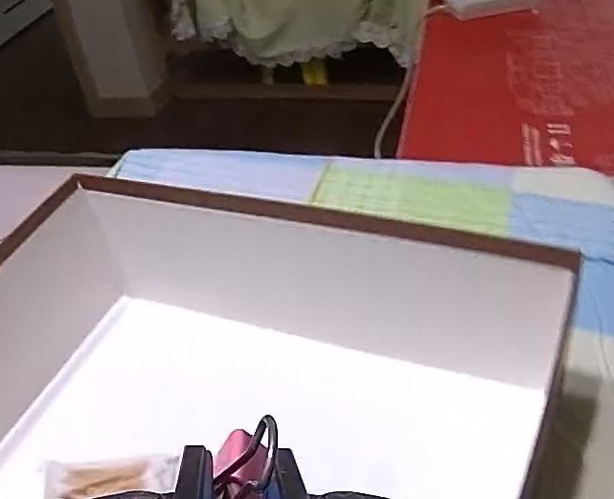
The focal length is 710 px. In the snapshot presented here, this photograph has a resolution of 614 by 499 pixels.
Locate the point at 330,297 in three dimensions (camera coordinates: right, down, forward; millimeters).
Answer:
(16, 31, 463)

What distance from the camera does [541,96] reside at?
89.7 cm

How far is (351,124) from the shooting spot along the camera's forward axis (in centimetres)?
214.3

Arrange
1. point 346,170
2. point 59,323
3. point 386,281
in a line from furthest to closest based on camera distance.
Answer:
point 346,170
point 59,323
point 386,281

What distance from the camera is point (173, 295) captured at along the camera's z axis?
54.1 cm

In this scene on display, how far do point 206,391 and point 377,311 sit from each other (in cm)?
12.9

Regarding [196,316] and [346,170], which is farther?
[346,170]

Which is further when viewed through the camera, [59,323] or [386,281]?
[59,323]

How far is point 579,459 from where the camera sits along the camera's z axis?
397mm

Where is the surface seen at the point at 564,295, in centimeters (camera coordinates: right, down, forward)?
(14.1, 2.3, 37.5)

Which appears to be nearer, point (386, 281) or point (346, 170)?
point (386, 281)

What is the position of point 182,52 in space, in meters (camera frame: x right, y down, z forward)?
(-0.405, -0.666, 2.327)

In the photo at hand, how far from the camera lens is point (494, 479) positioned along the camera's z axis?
0.40m

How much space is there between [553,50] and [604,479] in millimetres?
772

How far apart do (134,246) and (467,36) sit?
0.73m

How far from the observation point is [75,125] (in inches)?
94.14

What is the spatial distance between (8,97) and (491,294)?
9.102 ft

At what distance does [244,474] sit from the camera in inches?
4.53

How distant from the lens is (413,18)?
1967 millimetres

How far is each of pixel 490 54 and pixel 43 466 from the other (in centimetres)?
83.6

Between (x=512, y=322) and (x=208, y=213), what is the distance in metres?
0.20

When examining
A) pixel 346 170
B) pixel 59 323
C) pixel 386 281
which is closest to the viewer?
pixel 386 281

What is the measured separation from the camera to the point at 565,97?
0.89 m
